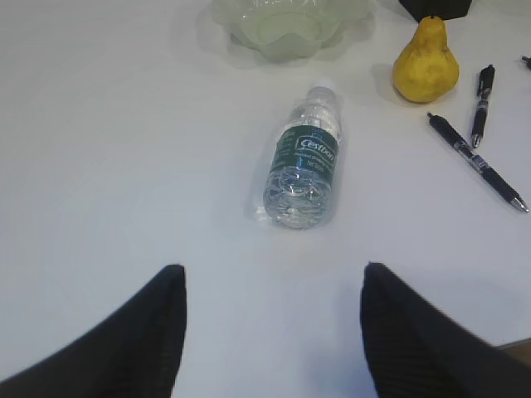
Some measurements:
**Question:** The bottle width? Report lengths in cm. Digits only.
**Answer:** 5.8

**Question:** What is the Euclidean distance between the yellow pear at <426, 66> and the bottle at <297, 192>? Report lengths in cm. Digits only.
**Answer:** 21.7

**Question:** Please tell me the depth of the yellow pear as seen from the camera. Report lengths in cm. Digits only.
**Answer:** 44.1

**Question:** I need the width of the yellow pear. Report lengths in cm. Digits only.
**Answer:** 6.6

